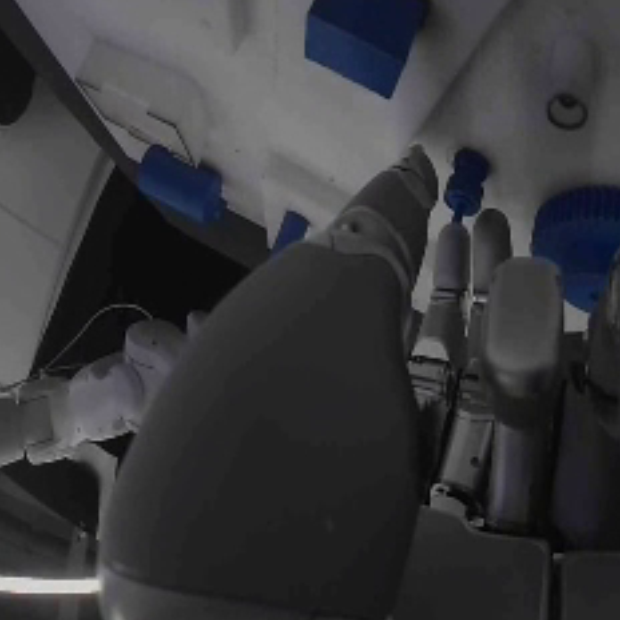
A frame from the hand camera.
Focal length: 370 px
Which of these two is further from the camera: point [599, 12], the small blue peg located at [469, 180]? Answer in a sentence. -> The small blue peg located at [469, 180] lies farther out.
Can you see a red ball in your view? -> No, there's no red ball.
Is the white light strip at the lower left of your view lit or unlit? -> The light strip is lit.
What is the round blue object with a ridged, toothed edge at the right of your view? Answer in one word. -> Gear
